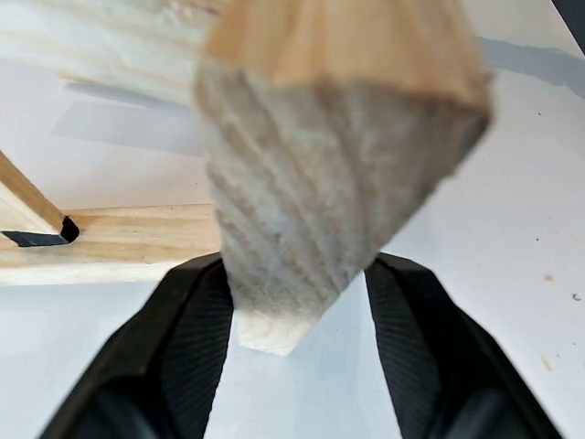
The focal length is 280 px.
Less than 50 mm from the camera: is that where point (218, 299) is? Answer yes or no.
no
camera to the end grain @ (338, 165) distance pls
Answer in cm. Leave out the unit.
4.9
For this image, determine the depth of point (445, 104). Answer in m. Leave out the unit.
0.043
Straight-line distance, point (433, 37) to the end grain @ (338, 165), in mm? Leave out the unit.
27
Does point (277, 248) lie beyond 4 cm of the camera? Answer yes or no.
yes
